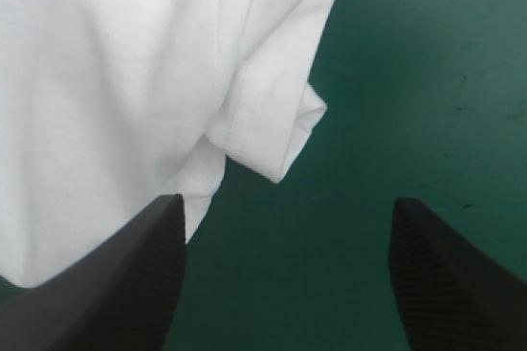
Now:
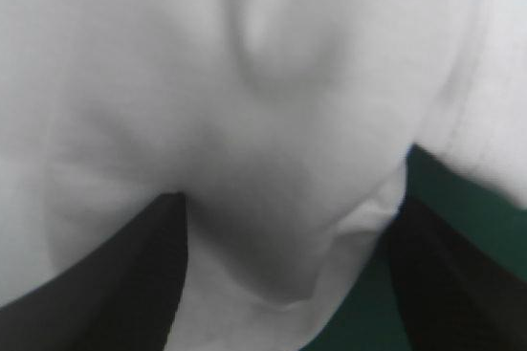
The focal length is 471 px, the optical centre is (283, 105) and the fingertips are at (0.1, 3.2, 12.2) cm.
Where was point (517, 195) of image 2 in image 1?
[266, 175]
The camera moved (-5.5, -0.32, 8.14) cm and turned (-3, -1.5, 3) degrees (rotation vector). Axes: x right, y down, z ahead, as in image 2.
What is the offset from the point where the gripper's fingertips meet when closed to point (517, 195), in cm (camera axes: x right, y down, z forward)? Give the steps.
Match in image 1: (266, 175)
Lens distortion: small
Without the rotation = (266, 175) rotated by (3, 1.5, -3) degrees = (281, 150)
Parallax in x = 281 − 517 = -236 px
Pixels from centre = 281 − 283 = -2 px
Depth = (focal length × move right − pixels from centre × move ahead) ÷ parallax = (471 × (-5.5) − (-2) × 8.14) ÷ (-236) = (-2590.5 − (-16.28)) ÷ (-236) = -2574.22 ÷ (-236) = 10.9 cm
Right of the camera = (x − centre x) × depth ÷ focal length = (517 − 283) × 10.9 ÷ 471 = 5.4 cm
Down from the camera = (y − centre y) × depth ÷ focal length = (195 − 105) × 10.9 ÷ 471 = 2.1 cm
Offset = (right, down, depth) − fingertips = (5.4, 2.1, 10.9) − (0.1, 3.2, 12.2) = (5.3, -1.1, -1.3) cm
Would the fingertips close on that exact spot? no
